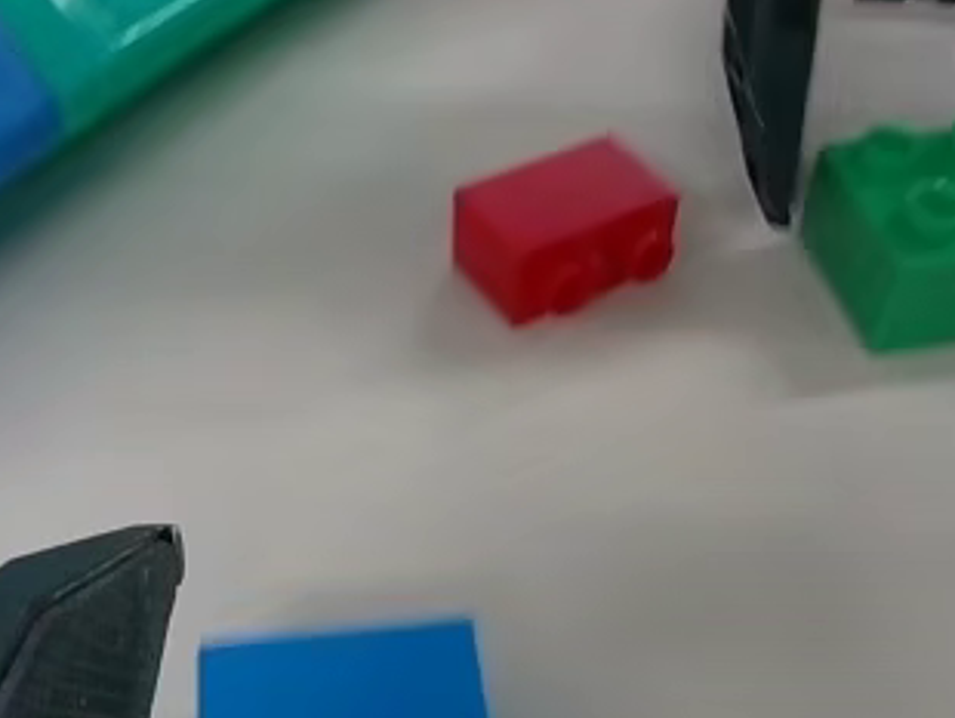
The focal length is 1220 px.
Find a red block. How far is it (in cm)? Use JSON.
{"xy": [552, 232], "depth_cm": 19.3}
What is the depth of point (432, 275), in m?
0.203
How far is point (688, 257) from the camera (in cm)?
20.8
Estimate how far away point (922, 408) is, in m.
0.187
